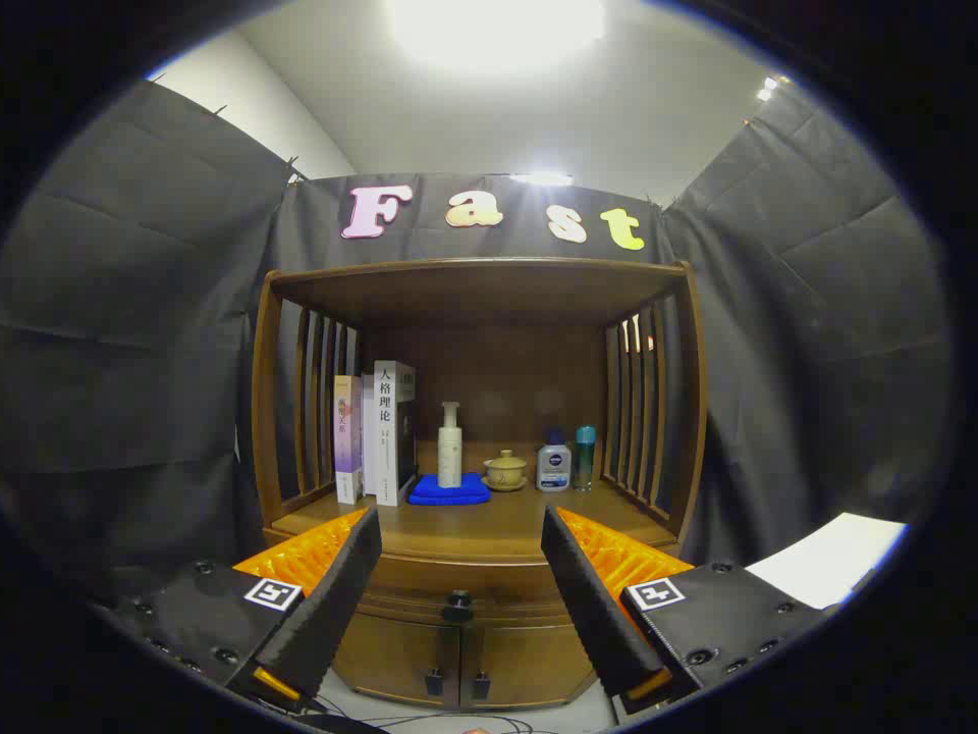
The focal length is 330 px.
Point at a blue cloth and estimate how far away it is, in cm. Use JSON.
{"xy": [472, 492], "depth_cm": 52.3}
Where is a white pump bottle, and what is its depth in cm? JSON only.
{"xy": [448, 434], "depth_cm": 58.4}
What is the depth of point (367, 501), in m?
0.50
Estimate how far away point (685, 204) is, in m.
1.23
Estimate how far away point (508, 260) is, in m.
0.35
